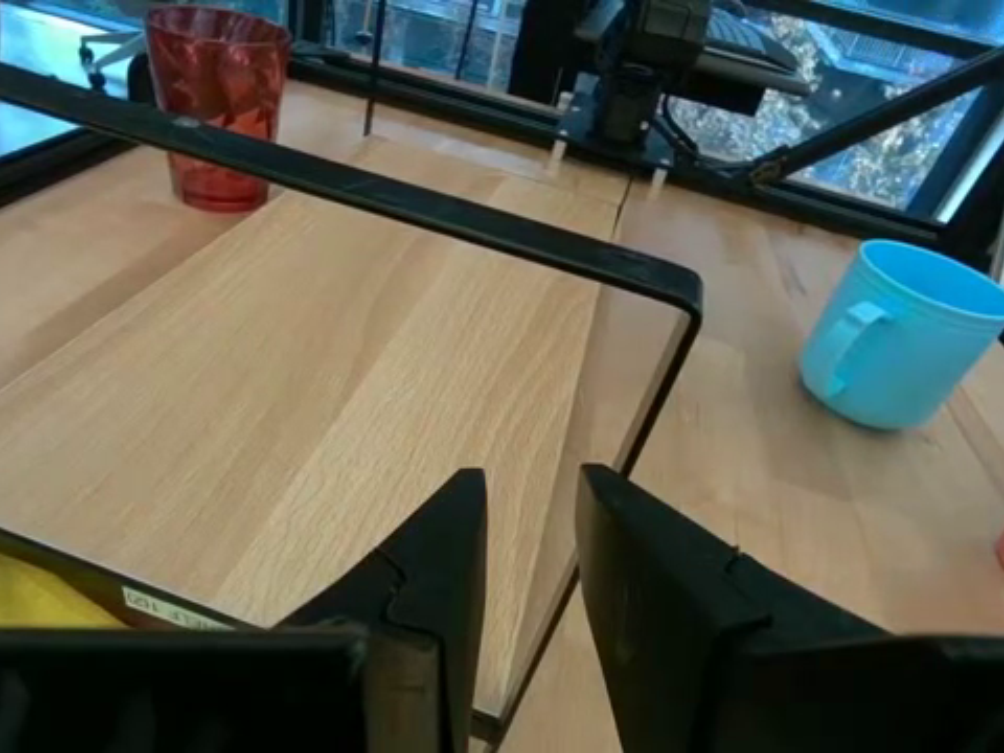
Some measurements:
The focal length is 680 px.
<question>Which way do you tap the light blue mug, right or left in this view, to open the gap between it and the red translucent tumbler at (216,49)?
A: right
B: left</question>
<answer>A</answer>
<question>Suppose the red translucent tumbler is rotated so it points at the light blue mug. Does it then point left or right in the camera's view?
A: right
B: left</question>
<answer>A</answer>
